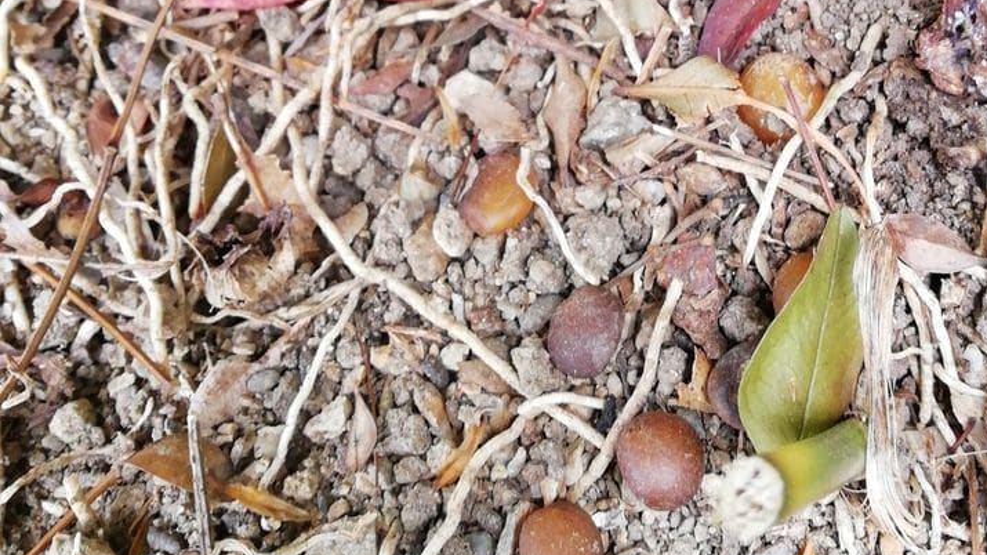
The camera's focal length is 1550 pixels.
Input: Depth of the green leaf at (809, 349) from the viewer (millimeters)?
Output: Roughly 248 millimeters from the viewpoint.
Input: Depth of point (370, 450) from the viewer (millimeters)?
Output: Roughly 272 millimeters from the viewpoint.
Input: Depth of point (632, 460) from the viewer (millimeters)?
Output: Roughly 258 millimeters from the viewpoint.
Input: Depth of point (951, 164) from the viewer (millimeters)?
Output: Roughly 270 millimeters from the viewpoint.
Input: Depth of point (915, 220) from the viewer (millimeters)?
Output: Roughly 265 millimeters from the viewpoint.
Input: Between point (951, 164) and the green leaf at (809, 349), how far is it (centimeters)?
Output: It comes to 4.5 centimeters.
